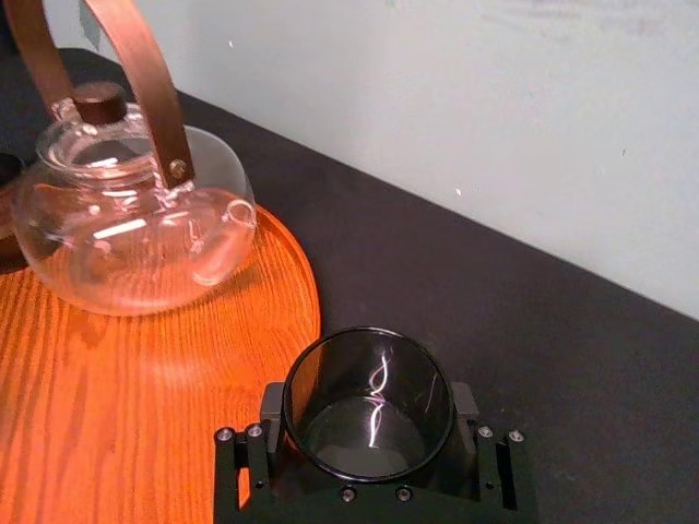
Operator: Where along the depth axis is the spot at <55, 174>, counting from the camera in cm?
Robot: 23.5
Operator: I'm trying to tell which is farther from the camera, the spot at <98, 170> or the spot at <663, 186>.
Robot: spot at <663, 186>
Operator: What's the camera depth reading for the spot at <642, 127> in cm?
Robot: 25.7
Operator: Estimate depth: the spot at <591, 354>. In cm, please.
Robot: 25.9
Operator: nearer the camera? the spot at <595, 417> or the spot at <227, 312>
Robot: spot at <595, 417>
